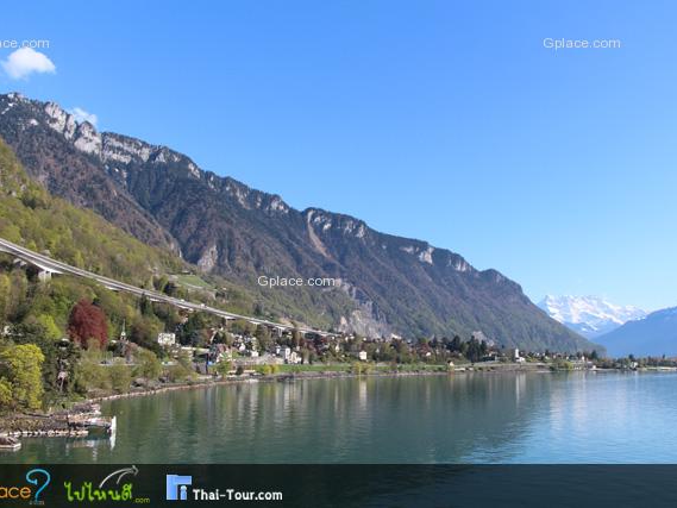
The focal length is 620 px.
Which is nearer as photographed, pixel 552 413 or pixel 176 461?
pixel 176 461

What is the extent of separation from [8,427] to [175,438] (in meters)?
10.4

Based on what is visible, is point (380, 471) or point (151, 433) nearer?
point (380, 471)

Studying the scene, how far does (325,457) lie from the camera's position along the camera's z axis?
125 feet

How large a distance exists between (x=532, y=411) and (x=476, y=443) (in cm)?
2553

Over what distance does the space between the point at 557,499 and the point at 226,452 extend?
63.8ft

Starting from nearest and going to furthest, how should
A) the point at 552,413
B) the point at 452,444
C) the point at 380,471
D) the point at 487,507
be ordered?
the point at 487,507 < the point at 380,471 < the point at 452,444 < the point at 552,413

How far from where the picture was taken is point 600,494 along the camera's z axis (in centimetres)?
3048

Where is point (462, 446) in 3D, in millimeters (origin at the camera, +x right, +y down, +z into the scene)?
(8619, 13426, 43253)

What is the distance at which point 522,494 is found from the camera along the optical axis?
30.0 metres

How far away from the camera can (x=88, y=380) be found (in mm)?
62760

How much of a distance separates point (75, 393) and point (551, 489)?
44.8m

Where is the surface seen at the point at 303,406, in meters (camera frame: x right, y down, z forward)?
(-3.79, 16.76, 68.38)

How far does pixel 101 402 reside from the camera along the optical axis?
60.5 metres

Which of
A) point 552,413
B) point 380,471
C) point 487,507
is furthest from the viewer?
point 552,413

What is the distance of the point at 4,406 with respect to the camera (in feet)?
137

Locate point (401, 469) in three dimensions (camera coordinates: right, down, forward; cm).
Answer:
(357, 1217, 3511)

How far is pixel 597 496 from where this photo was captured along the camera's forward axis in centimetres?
3004

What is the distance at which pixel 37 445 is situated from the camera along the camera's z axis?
123ft

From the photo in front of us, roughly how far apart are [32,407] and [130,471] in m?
16.6

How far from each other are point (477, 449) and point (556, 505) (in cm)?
1411

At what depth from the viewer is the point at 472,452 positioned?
41.0 meters
